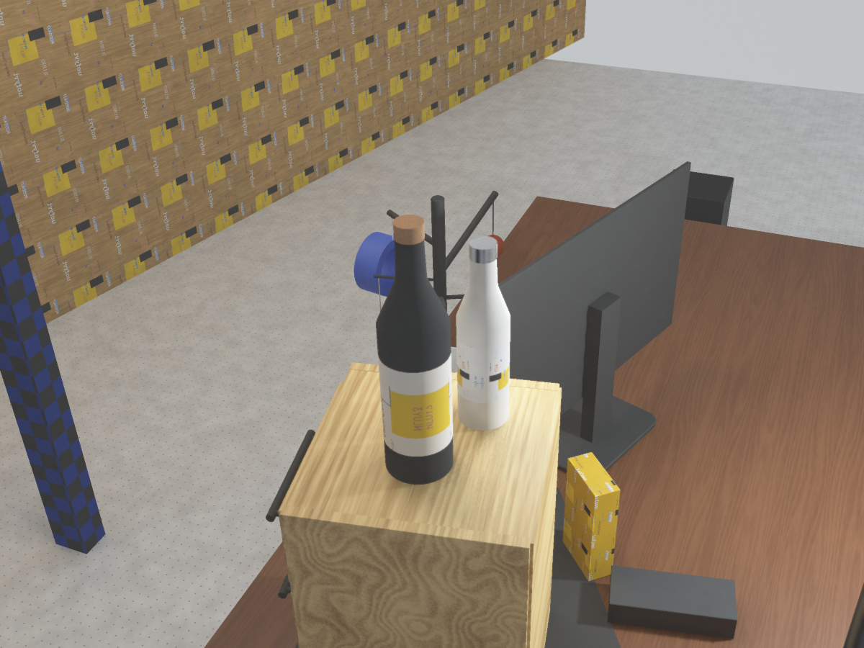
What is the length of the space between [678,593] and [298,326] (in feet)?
7.528

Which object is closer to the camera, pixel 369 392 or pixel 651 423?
pixel 369 392

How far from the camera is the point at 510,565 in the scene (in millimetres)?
1045

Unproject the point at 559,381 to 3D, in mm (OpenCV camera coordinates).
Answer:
(206, 93, 1645)

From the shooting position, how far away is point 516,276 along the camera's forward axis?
1431mm

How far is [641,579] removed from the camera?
1.460 meters

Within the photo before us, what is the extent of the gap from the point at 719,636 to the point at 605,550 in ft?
0.632

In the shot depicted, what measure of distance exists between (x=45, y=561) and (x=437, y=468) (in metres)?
1.907

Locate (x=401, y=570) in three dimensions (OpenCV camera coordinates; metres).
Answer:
(-0.032, 0.262, 1.084)

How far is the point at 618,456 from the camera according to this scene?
1.730 meters

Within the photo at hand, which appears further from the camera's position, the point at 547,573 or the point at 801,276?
the point at 801,276

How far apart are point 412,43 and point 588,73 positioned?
48.53 inches

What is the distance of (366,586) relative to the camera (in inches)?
43.69

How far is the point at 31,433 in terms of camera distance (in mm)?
2477

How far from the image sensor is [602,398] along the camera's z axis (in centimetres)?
172.7

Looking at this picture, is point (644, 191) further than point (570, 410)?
No

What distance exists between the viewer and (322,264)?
390.7 cm
